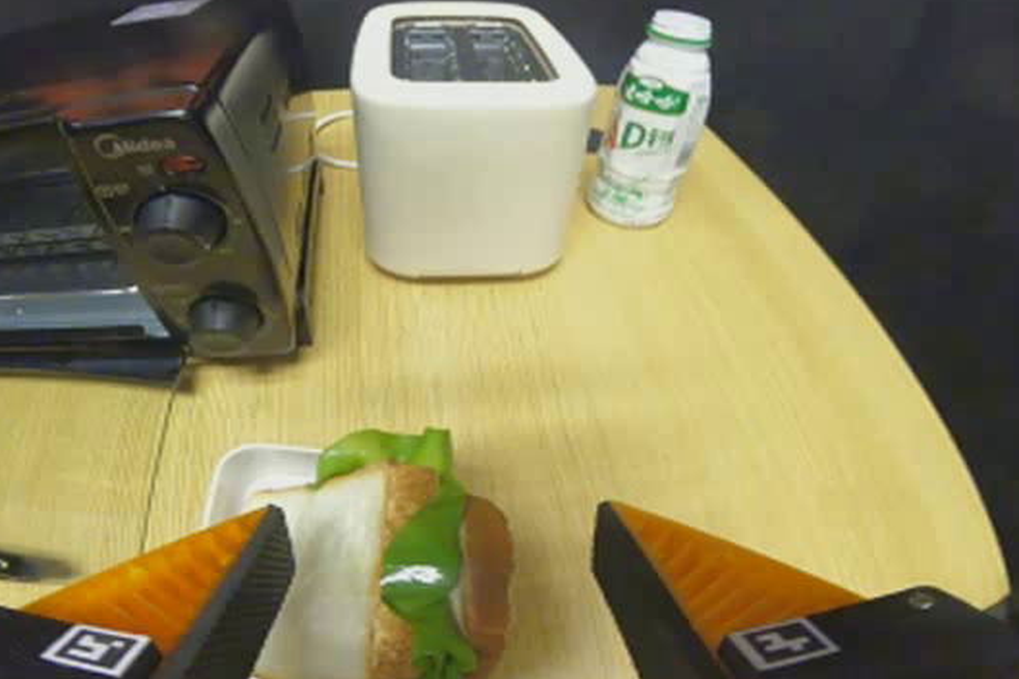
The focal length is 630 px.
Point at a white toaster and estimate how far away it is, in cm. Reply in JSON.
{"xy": [473, 89], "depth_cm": 29.2}
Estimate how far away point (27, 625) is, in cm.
7.2
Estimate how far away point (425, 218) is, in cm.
35.2
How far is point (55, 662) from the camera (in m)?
0.06
